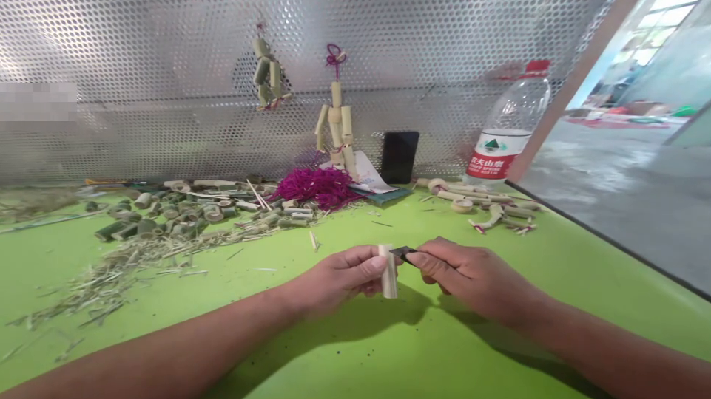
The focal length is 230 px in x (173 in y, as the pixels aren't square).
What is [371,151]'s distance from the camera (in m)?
0.643

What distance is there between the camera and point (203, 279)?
31.2cm

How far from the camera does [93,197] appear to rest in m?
0.570

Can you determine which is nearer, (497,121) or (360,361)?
(360,361)

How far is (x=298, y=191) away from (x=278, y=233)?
132mm

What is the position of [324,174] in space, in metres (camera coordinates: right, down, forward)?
(-0.072, -0.072, 0.521)

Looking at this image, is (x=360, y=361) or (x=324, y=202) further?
(x=324, y=202)

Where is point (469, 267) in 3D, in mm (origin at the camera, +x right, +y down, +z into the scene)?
(104, 83, 221)

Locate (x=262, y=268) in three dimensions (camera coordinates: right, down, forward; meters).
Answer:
(-0.145, 0.142, 0.338)

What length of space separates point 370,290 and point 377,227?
20.4 cm

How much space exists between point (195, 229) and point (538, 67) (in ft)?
2.411

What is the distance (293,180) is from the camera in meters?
0.500

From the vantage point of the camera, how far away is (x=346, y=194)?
0.536 metres

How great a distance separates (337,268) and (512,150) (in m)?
0.517

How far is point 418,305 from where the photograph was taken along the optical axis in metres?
0.287

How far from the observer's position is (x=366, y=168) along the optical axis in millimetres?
638

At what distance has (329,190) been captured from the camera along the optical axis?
1.725 feet

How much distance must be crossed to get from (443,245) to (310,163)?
0.614m

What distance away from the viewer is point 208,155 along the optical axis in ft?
2.462

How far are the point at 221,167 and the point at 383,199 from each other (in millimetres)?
515
